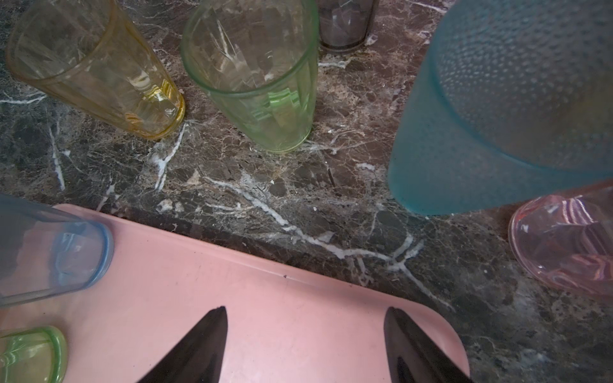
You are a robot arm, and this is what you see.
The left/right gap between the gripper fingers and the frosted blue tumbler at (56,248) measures eighteen centimetres to the left.
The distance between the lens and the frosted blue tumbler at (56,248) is sixteen centimetres.
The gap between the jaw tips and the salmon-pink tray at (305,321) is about eight centimetres.
